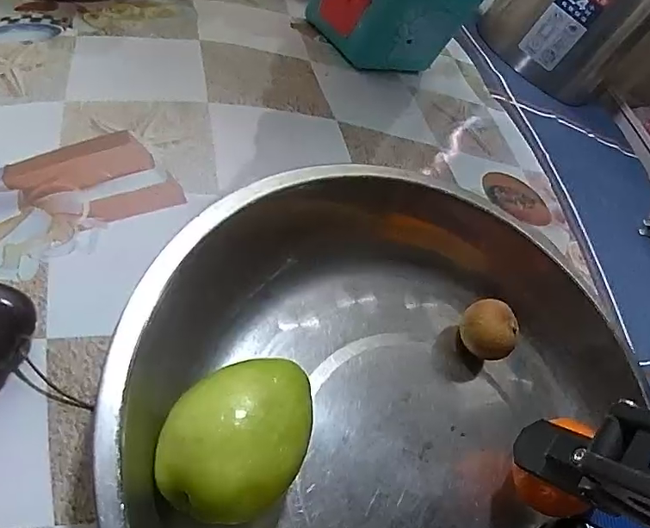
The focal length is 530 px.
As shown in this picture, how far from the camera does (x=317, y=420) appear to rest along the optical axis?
0.565 feet

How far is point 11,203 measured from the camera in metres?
0.177

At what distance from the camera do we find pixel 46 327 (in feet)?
0.510

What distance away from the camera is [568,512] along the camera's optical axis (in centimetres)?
16.1

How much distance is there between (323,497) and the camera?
157mm

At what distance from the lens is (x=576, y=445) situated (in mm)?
139

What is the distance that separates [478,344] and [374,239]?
0.059 meters

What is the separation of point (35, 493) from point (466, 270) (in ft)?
0.625

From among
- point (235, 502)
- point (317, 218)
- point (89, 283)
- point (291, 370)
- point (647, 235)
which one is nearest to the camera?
point (235, 502)

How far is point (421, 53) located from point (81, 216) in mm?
240

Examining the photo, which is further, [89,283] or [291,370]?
[89,283]

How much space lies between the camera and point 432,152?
0.293m

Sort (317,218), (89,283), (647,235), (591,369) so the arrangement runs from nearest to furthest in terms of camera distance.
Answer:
(89,283) < (317,218) < (591,369) < (647,235)

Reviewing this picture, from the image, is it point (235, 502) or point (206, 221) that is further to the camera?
point (206, 221)

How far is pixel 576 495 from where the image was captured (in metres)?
0.134

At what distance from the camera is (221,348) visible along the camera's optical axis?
169 millimetres

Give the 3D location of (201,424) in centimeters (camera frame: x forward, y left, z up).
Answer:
(12.4, 3.1, -3.9)

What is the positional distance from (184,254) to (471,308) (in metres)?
0.120

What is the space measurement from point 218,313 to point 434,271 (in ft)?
0.333

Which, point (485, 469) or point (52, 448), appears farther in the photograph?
point (485, 469)

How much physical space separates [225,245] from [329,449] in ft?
0.247

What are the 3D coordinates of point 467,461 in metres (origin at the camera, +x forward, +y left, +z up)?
(0.187, -0.056, -0.073)

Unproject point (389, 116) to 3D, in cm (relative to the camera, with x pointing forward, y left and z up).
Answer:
(29.7, -3.7, 8.6)
